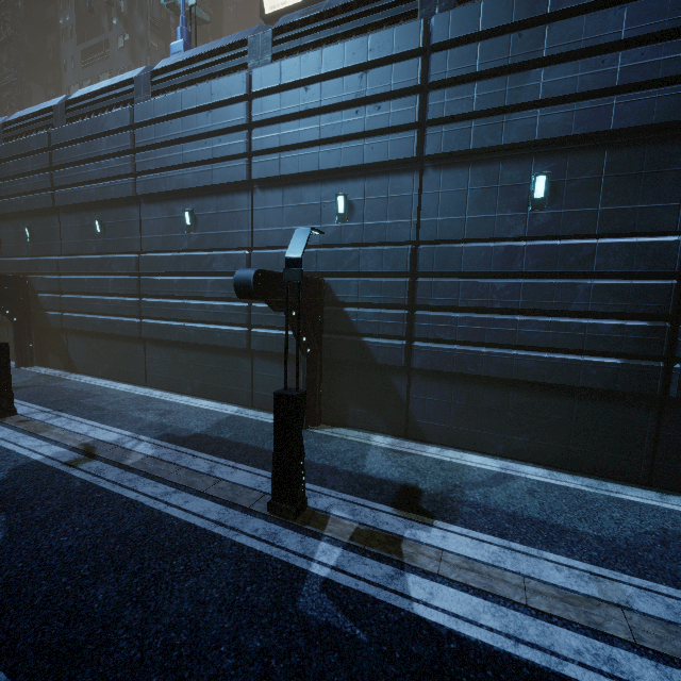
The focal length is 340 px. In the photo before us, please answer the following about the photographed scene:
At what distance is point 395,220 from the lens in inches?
401

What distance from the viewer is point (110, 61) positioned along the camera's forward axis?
113ft

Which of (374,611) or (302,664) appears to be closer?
(302,664)

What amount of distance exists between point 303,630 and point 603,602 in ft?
14.3

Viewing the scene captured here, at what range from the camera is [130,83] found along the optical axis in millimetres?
14664

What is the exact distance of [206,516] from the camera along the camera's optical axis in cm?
665

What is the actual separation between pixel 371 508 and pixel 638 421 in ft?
22.4

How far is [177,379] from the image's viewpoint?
14703mm

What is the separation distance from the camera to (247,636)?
14.2 ft

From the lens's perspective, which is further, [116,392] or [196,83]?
[116,392]

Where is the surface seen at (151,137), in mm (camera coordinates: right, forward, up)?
(-7579, 13664, 8134)

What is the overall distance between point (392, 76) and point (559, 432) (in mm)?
10815

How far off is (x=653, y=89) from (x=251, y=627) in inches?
495

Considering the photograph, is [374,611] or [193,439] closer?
[374,611]

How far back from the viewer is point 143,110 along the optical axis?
13711 millimetres

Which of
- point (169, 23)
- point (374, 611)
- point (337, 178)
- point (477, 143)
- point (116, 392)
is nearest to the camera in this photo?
point (374, 611)

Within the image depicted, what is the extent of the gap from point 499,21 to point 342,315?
27.8ft

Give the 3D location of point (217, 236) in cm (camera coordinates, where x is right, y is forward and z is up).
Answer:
(-471, 1304, 397)

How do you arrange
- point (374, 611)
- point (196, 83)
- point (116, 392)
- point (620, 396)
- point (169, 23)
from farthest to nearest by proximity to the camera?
1. point (169, 23)
2. point (116, 392)
3. point (196, 83)
4. point (620, 396)
5. point (374, 611)

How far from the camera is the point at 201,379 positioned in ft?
46.3

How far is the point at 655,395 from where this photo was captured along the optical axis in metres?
7.91

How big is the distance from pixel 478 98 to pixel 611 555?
10.5m

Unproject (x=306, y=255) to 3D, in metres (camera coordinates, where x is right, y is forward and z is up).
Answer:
(-1.11, 11.30, 2.81)
